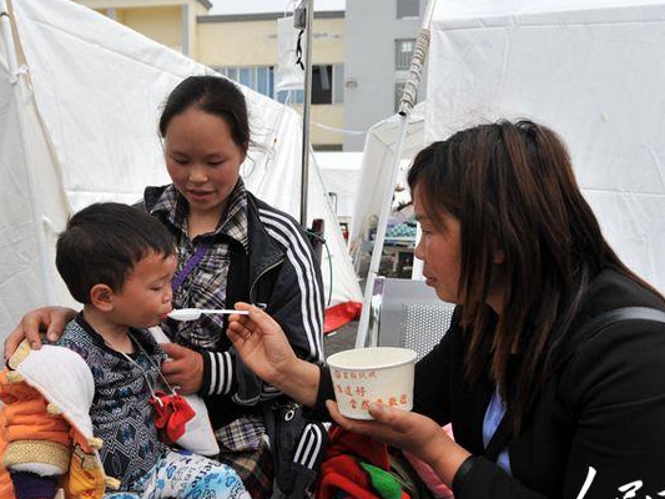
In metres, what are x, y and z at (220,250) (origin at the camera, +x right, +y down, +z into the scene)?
(-0.29, 0.00, 1.61)

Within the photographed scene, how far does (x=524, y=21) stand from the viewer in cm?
416

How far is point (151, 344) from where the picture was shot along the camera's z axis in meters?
1.52

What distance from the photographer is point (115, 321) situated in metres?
1.41

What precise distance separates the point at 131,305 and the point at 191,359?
21cm

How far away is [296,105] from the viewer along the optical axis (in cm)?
1939

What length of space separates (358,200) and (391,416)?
8.19 metres

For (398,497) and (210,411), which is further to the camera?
(210,411)

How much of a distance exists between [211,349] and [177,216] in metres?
0.37

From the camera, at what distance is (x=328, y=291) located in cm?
645

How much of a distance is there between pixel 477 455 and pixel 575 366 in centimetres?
37

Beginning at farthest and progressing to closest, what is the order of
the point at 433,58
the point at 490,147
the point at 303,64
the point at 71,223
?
the point at 433,58 > the point at 303,64 > the point at 71,223 > the point at 490,147

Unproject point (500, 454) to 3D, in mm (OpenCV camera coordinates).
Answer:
(334, 408, 1260)

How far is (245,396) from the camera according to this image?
1525mm

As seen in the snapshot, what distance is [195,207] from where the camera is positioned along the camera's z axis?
1.65 metres

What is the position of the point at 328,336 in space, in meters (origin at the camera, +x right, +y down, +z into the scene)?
(-0.04, 0.80, 5.83)

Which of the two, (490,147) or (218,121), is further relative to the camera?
(218,121)

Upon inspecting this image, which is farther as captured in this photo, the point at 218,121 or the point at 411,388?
the point at 218,121

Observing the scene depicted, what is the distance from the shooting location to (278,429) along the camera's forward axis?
63.2 inches

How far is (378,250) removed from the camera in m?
3.73

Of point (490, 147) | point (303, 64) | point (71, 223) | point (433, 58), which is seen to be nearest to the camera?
point (490, 147)

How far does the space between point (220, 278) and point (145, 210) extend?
271mm

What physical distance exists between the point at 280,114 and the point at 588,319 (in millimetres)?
5321
